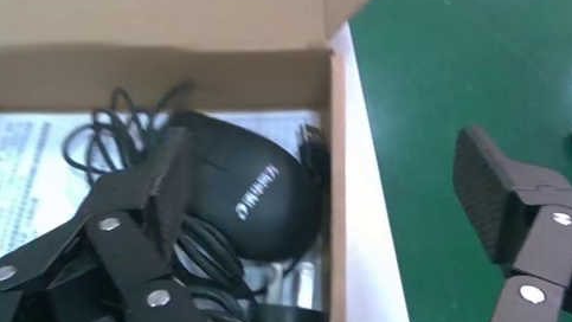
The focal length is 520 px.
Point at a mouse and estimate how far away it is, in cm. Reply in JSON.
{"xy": [256, 192], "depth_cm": 23.9}
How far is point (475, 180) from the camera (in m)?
0.137
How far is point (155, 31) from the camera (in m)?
0.268
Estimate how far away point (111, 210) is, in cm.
11.2
